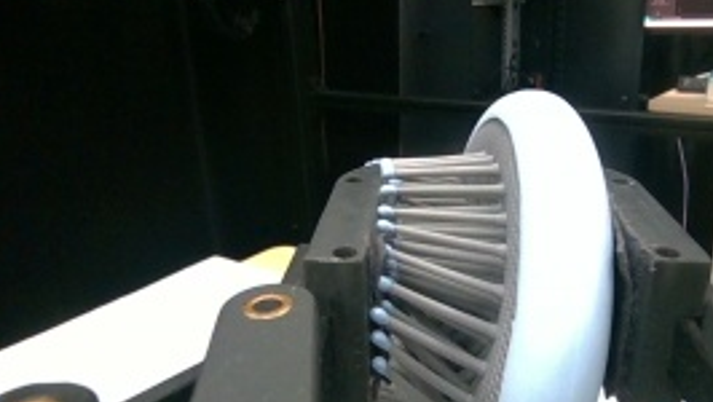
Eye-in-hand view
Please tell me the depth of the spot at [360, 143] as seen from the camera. around 161.2cm
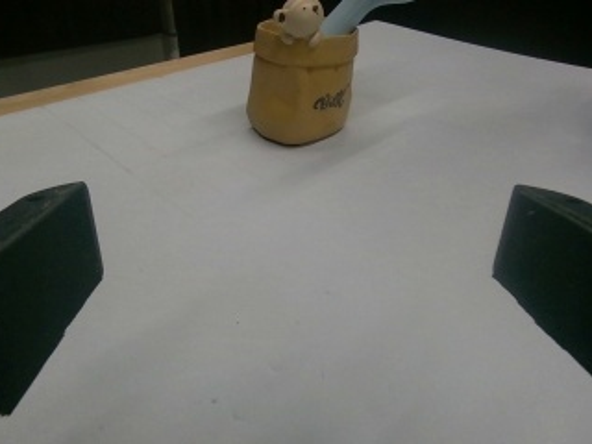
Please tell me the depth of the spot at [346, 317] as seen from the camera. around 18.4cm
